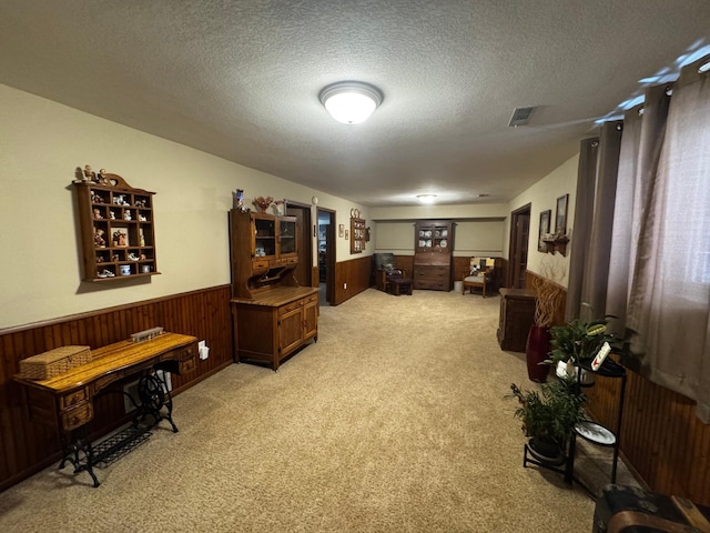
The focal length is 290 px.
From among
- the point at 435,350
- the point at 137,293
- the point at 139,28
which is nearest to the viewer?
the point at 139,28

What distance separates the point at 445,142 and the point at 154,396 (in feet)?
10.7

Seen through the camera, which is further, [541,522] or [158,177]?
[158,177]

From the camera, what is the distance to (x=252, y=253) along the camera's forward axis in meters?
3.12

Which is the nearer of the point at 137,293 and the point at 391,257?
the point at 137,293

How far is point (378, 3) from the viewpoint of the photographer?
104 cm

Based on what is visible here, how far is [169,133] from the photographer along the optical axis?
236cm

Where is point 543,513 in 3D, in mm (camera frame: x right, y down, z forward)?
(981, 1288, 1491)

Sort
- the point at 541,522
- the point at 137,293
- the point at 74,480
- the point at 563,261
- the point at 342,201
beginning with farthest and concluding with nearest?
the point at 342,201
the point at 563,261
the point at 137,293
the point at 74,480
the point at 541,522

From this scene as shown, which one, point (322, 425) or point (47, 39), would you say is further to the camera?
point (322, 425)

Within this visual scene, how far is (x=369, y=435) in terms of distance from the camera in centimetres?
208

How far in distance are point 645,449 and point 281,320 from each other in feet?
9.71

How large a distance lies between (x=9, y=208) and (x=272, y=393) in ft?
7.20

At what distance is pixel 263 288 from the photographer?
3656 mm

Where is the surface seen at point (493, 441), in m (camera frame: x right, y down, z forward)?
(0.98, 1.23, 2.02)

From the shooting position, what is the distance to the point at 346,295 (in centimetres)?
637

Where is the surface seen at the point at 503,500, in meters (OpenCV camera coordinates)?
(0.81, 1.28, 1.57)

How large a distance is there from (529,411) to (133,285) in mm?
3030

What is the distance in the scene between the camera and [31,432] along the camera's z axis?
1770 mm

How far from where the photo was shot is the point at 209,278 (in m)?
2.99

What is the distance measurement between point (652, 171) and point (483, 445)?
6.40 feet

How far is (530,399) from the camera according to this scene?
6.00ft

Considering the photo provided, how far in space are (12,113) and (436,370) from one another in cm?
379
